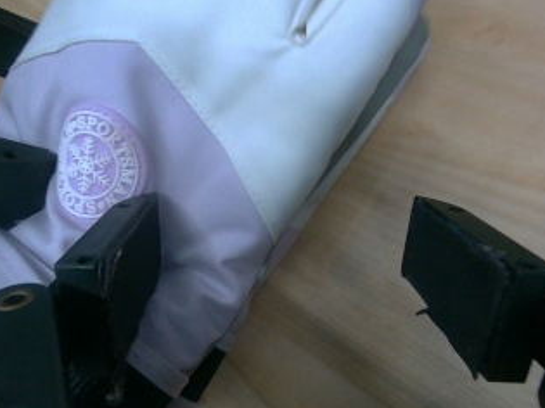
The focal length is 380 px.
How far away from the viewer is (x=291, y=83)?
0.09 meters

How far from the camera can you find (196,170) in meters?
0.09

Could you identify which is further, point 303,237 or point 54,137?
point 303,237

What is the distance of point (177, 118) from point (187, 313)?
4.7 cm

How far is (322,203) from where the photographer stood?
5.53 inches

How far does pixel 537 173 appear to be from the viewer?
0.453 feet

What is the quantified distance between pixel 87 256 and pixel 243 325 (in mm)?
72

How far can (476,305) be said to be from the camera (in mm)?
73

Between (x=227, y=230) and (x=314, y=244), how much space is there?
53 millimetres

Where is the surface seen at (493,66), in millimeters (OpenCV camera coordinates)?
(91, -57, 161)

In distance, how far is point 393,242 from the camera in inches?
5.19

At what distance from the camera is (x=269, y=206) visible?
3.50 inches

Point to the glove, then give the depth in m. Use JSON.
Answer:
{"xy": [225, 101], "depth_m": 0.088}

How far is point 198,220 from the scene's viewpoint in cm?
9.0

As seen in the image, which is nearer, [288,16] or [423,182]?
[288,16]

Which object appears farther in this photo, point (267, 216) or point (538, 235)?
point (538, 235)

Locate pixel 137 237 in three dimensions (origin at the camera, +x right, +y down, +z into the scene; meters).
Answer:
(-0.028, 0.007, 0.076)

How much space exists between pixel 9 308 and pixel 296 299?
8.7cm
